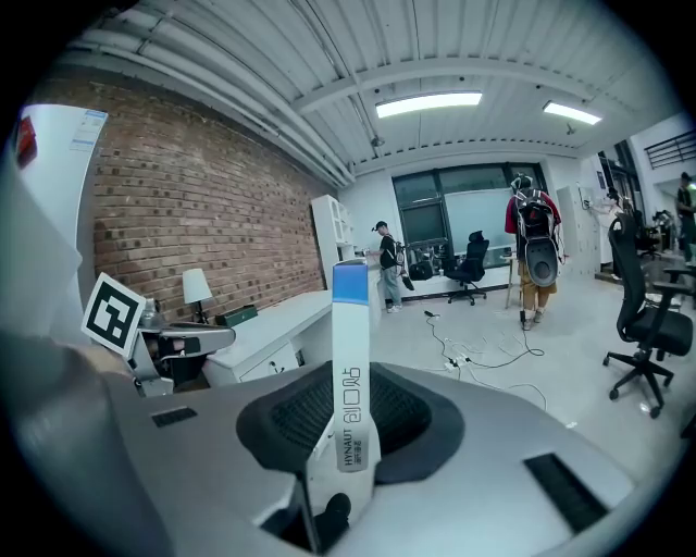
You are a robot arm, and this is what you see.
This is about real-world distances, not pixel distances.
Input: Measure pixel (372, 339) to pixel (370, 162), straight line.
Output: My estimate is 11.1 ft.
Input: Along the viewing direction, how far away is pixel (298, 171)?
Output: That's 6.9 ft.
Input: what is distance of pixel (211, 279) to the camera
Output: Close to 3.1 ft.
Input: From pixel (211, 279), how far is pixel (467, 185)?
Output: 14.5 ft
